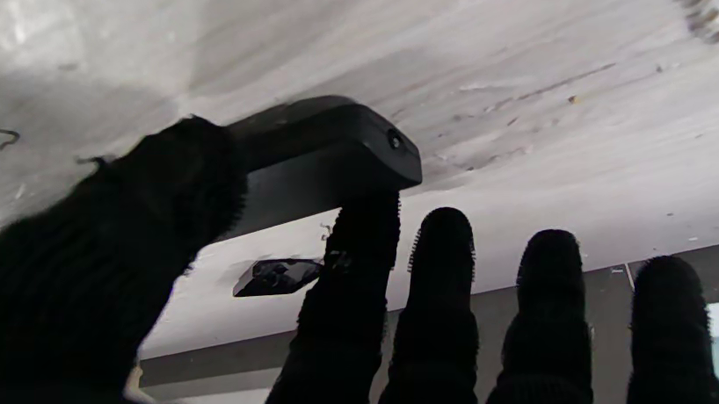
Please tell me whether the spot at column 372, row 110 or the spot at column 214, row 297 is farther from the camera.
The spot at column 214, row 297.
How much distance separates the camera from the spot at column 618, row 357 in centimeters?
About 43.2 cm.
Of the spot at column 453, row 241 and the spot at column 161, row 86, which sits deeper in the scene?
The spot at column 453, row 241.
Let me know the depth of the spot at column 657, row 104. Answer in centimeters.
About 12.8 cm.
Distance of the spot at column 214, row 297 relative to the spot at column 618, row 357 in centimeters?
About 35.8 cm.
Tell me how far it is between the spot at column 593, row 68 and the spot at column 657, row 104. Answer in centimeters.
About 3.6 cm.
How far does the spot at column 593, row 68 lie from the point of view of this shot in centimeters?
About 10.7 cm.
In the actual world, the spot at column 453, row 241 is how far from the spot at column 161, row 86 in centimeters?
About 8.7 cm.
